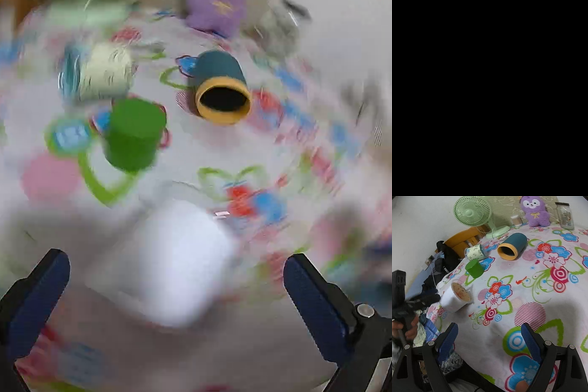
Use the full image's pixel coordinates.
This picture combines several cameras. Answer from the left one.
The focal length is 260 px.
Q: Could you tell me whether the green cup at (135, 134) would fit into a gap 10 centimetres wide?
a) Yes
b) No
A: a
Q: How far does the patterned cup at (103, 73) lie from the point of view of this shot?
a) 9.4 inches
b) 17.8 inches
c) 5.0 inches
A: a
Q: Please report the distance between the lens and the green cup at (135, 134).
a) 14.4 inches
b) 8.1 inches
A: b
